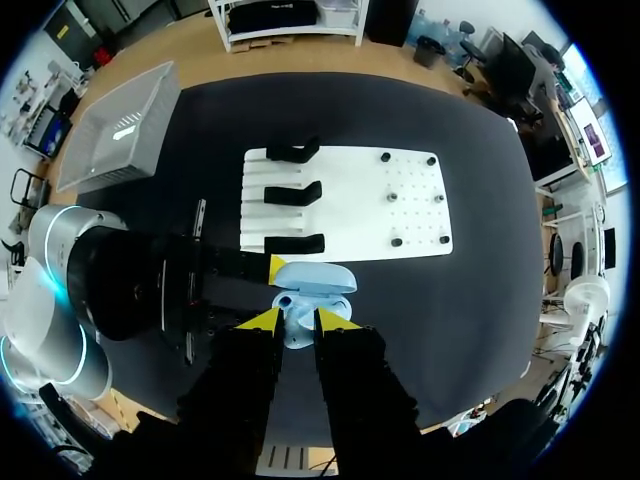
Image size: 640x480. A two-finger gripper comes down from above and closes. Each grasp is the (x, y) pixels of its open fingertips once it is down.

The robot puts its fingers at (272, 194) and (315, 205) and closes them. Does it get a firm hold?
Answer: No

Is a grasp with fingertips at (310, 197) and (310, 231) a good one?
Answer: No

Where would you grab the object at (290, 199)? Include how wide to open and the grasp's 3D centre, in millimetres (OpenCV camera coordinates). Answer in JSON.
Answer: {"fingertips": [[292, 184], [294, 216]], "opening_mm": 42, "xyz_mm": [-17, -42, 263]}

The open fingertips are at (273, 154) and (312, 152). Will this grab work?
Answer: No

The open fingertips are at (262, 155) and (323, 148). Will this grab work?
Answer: Yes

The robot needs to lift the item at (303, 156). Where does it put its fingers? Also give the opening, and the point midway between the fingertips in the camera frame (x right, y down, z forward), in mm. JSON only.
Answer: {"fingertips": [[283, 173], [303, 141]], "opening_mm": 55, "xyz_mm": [-17, -102, 268]}

